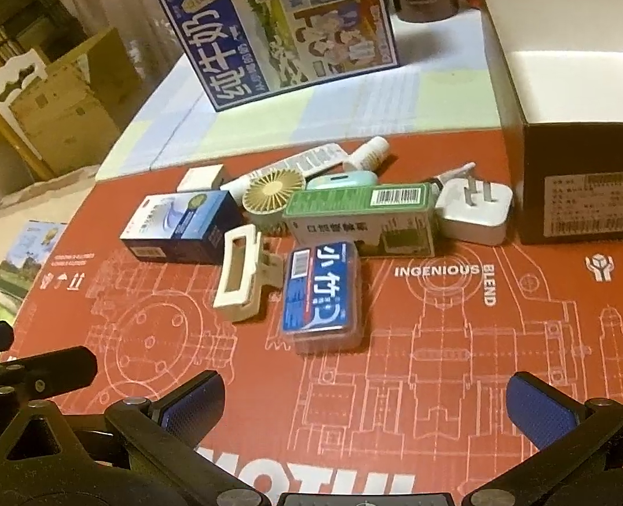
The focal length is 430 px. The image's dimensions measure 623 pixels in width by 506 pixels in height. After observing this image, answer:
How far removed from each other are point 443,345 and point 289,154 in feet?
0.967

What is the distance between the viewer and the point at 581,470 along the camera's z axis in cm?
5.8

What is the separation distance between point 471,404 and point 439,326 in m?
0.063

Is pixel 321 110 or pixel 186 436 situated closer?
pixel 186 436

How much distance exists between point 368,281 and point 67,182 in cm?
134.2

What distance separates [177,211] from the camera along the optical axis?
425mm

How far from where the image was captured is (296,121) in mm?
531

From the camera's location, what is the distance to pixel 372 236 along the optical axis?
0.336m

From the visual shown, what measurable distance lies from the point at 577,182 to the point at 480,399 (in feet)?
0.530

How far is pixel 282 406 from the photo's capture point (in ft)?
0.975

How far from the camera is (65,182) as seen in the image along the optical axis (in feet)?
4.317

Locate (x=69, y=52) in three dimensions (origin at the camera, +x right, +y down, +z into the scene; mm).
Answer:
(-888, -714, 1264)

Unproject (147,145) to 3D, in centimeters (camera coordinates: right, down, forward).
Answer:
(-26.0, -16.9, 63.4)

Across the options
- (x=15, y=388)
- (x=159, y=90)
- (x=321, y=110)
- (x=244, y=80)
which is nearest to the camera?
(x=15, y=388)

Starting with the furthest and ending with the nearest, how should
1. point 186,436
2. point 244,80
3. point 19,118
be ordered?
point 19,118
point 244,80
point 186,436

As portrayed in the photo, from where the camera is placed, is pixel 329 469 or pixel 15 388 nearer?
pixel 15 388

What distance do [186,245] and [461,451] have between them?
11.64 inches

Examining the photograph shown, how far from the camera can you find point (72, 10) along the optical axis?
1630mm

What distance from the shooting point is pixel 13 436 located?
0.066 m

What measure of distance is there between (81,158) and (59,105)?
214 millimetres

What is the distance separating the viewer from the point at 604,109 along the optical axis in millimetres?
382

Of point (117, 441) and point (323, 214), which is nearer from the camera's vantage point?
point (117, 441)

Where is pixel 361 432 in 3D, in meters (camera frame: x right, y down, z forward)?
(0.031, 0.118, 0.267)
